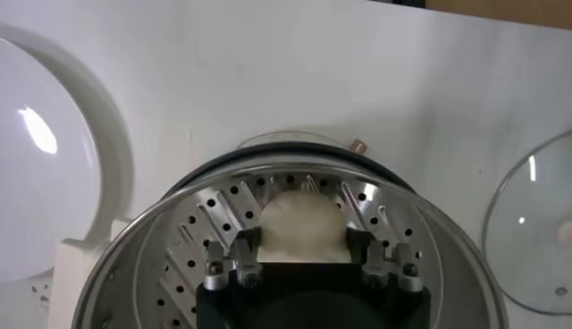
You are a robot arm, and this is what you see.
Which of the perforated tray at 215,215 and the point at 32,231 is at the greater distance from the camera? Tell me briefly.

My answer is the point at 32,231.

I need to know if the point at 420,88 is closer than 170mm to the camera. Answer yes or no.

No.

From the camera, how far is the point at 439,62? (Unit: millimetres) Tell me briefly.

It's about 367mm away.

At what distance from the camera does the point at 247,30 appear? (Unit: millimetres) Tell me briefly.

The depth is 352mm.

